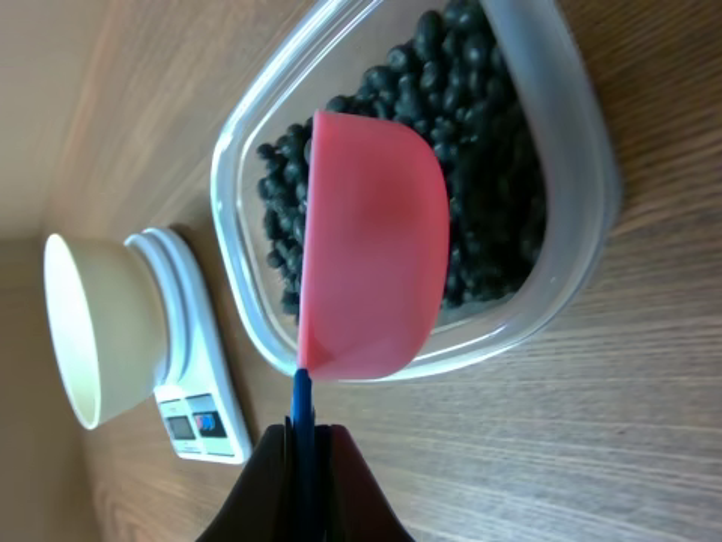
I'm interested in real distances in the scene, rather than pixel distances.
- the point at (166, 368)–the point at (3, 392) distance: 82 cm
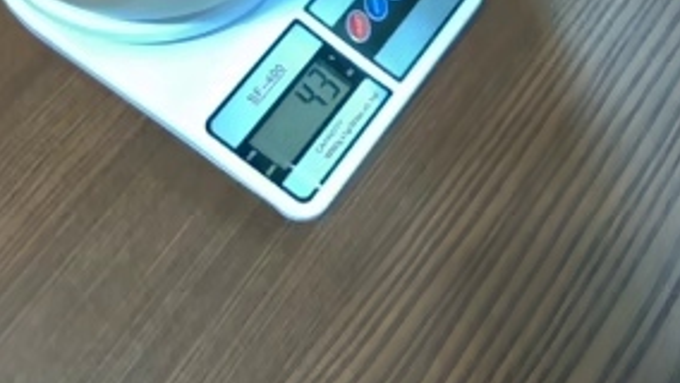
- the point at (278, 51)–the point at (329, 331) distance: 12 cm
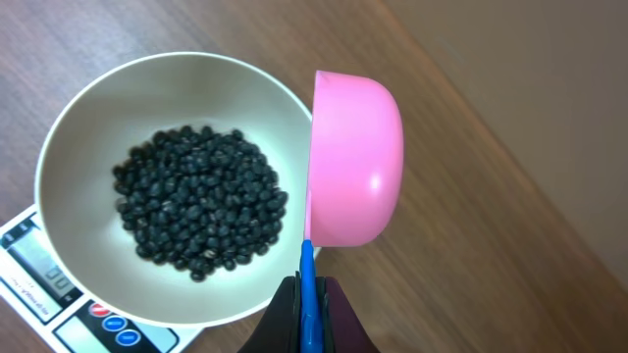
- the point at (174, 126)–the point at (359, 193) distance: 19 cm
